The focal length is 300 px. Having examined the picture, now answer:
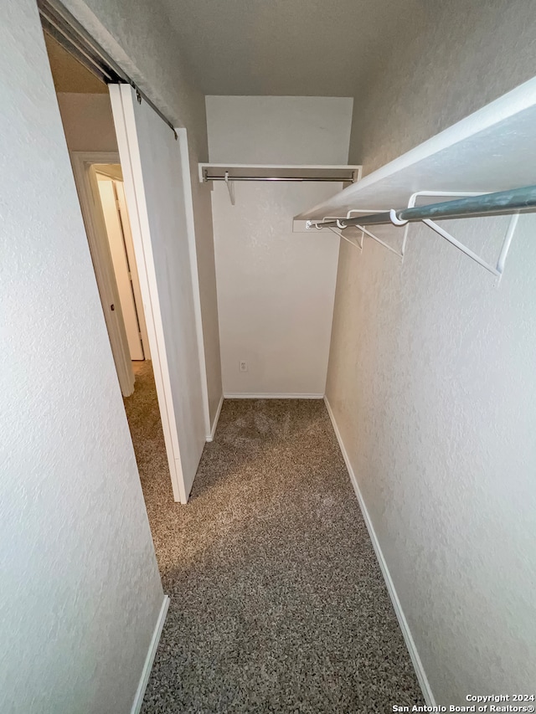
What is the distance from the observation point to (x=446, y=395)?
3.29 ft

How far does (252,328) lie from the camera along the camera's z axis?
9.01 ft

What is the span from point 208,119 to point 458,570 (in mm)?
2795

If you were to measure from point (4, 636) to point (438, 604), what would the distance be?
4.00 feet

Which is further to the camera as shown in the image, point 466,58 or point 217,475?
point 217,475

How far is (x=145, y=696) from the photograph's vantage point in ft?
3.61

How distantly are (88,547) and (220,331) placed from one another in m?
2.10

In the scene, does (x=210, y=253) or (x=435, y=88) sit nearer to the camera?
(x=435, y=88)

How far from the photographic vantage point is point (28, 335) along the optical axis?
57 centimetres

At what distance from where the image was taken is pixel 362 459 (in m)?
1.86

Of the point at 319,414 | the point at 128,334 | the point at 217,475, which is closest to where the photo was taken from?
the point at 217,475

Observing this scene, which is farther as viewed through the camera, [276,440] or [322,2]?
[276,440]

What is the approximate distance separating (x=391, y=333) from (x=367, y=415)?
566 mm

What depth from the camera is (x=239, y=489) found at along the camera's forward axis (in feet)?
6.51

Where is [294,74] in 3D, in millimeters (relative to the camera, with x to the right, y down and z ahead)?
(153, -1643, 1754)

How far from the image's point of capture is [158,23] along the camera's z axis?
1171 millimetres

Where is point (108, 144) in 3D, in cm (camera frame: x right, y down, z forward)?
(-110, -147, 209)

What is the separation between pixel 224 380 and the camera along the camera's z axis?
9.66 feet

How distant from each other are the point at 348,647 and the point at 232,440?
1.43 m

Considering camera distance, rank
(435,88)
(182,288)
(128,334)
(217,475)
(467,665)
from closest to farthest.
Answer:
(467,665), (435,88), (182,288), (217,475), (128,334)

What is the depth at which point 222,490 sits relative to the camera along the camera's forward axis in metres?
1.97

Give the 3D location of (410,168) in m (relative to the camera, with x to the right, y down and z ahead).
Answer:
(0.26, -0.34, 0.54)

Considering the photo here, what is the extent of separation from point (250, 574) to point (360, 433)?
3.22 feet
